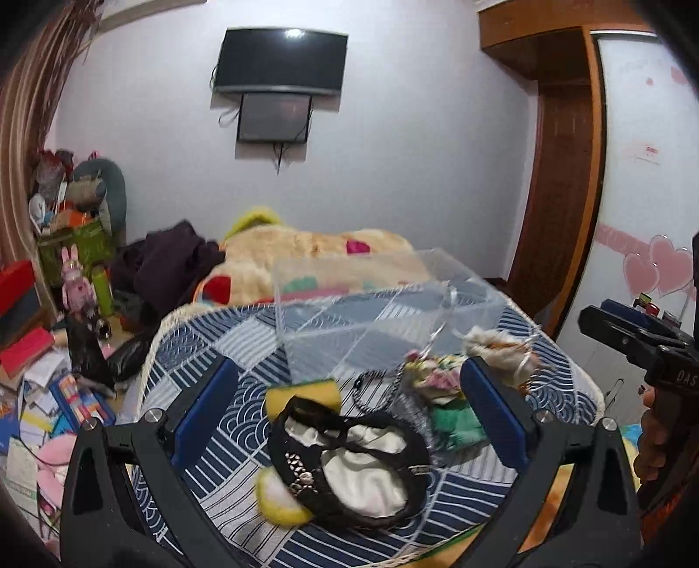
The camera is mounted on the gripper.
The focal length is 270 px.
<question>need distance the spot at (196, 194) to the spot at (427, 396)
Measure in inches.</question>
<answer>Around 63.4 inches</answer>
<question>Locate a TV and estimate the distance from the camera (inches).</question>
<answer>(282, 60), 42.4 inches</answer>
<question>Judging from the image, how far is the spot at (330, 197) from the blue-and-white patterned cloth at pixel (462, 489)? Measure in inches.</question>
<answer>Around 63.0 inches</answer>
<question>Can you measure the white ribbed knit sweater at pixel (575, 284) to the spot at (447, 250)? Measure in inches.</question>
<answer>No white ribbed knit sweater in view, so I can't say.</answer>
